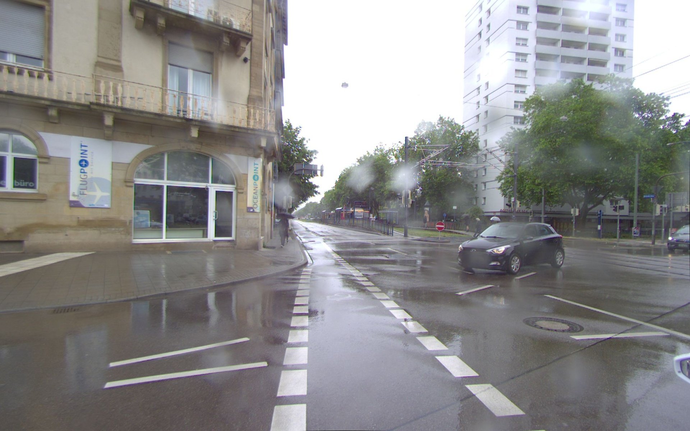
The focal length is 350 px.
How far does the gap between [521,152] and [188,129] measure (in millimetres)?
51420

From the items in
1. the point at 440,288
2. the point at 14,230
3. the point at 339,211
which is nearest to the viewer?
the point at 14,230

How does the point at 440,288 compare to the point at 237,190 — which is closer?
the point at 237,190

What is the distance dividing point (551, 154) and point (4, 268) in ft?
204

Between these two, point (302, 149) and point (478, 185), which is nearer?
point (302, 149)

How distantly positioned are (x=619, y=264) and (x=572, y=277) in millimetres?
4517

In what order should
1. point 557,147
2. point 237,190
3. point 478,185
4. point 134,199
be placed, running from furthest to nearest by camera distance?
point 478,185 → point 557,147 → point 237,190 → point 134,199

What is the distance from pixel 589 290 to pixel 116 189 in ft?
46.2

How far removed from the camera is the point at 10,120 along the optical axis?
1062cm

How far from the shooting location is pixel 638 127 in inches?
1626

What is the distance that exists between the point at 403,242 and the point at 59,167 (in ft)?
62.1

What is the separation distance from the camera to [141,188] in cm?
1280

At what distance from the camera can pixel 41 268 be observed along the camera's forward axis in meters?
11.1

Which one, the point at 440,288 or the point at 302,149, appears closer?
the point at 440,288

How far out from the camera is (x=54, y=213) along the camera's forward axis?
11.3 metres

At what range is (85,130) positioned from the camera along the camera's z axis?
38.2 ft

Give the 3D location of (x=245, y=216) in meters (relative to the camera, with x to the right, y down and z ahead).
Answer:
(-4.22, -0.05, 14.71)

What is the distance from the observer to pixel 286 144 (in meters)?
44.1

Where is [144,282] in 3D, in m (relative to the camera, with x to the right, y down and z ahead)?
(-7.39, 2.23, 12.85)

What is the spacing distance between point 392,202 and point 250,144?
214ft

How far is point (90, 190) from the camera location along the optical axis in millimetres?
11754

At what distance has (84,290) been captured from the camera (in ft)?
38.4

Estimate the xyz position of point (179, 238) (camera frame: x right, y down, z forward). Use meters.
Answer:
(-6.42, 0.74, 13.51)
